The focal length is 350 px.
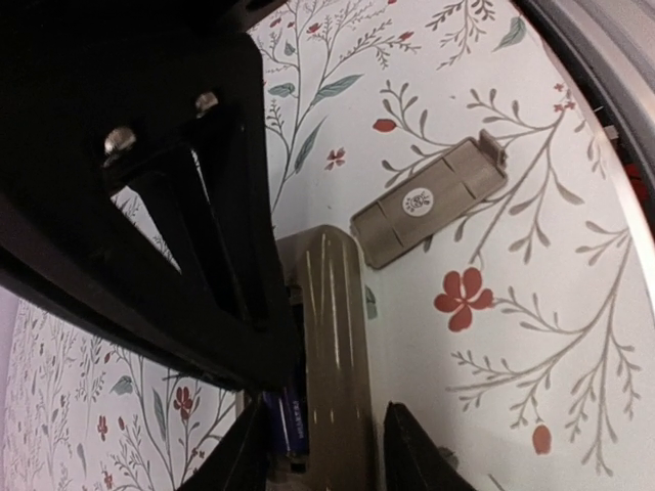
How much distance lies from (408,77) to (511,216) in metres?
0.08

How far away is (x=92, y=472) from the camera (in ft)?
0.55

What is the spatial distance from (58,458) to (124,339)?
28.9 centimetres

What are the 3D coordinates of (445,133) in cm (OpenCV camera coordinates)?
(4.6, -4.1, 12.4)

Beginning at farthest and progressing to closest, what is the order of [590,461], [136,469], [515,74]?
[136,469] > [515,74] > [590,461]

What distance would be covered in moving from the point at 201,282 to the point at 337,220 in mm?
66

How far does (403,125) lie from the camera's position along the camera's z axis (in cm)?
13.6

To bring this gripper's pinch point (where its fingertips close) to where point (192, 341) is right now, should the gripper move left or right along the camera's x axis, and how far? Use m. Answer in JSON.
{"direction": "left", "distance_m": 0.023}

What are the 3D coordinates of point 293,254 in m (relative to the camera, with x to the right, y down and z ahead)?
(-0.010, 0.004, 0.111)

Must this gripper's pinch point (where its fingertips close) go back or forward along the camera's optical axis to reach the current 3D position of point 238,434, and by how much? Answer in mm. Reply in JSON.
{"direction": "back", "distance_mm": 20}

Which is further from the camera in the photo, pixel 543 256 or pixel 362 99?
pixel 362 99

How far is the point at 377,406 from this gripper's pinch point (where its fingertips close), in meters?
0.02

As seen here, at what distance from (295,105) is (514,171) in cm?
12.0

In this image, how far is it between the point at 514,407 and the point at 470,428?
0.01 meters

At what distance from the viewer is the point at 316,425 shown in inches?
3.36

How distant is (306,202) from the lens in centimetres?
14.8

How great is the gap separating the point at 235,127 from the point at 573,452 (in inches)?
4.71

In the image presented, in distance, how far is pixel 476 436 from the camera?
0.270ft

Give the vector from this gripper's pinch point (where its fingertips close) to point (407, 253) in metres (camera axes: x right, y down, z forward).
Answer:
(0.027, -0.048, 0.021)

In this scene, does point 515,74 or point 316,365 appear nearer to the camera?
point 316,365

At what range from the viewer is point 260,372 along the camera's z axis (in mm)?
71

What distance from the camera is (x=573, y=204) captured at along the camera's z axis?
3.54 inches

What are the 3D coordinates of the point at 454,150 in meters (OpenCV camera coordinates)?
(0.047, -0.033, 0.118)

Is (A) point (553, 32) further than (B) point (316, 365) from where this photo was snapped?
Yes

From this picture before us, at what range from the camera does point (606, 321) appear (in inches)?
2.91

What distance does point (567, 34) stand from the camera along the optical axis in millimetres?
114

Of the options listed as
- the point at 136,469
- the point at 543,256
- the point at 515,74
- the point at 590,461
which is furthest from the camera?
the point at 136,469
